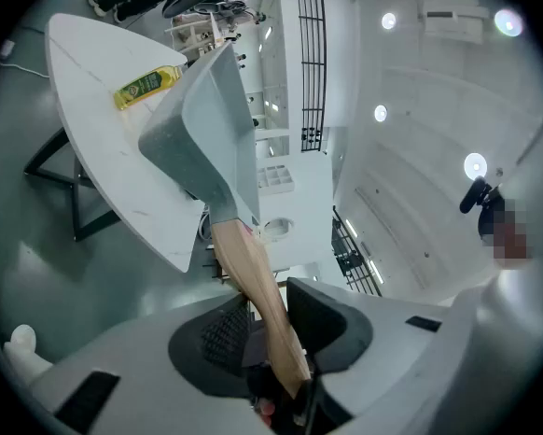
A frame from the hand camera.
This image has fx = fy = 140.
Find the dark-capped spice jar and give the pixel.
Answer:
not found
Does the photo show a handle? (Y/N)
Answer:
Y
